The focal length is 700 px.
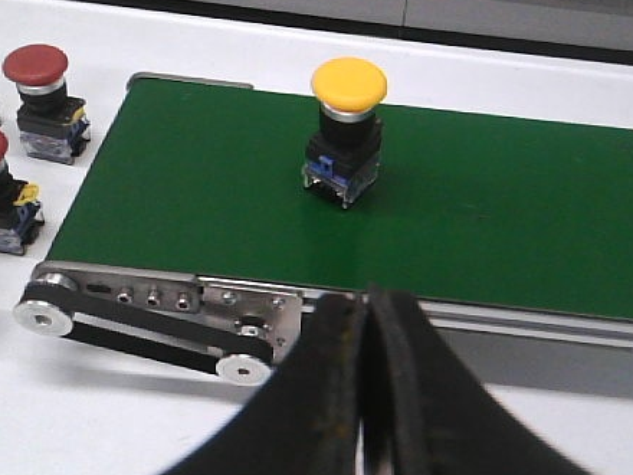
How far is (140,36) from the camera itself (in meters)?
0.587

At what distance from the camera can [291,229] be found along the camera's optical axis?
0.372m

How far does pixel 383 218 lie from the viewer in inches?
14.93

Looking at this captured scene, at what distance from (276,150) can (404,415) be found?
338mm

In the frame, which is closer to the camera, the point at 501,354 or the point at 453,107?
the point at 501,354

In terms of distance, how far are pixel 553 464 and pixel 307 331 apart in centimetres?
4.4

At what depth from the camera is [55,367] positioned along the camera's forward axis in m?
0.396

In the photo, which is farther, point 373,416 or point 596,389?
point 596,389

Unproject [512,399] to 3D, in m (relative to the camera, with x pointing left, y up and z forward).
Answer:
(-0.108, -0.089, 0.393)

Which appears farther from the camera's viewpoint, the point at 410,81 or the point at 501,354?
the point at 410,81

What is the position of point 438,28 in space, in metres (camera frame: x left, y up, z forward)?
(-0.106, 0.183, 0.599)

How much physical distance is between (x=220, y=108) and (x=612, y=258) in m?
0.241

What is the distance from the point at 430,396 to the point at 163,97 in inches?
15.04

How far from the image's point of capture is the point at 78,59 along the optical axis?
563 millimetres

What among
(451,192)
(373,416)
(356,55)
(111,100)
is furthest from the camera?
(356,55)

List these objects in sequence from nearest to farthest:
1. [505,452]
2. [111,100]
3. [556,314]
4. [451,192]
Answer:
[505,452], [556,314], [451,192], [111,100]

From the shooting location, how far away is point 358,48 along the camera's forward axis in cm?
59.3

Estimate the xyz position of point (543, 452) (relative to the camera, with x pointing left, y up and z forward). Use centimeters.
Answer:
(-2.3, -2.2, 7.3)

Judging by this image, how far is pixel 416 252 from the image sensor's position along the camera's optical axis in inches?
14.36

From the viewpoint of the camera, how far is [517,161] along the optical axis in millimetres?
412

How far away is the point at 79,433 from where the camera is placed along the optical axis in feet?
1.221

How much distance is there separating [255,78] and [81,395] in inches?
11.03

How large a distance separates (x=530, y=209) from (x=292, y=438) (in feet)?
1.105
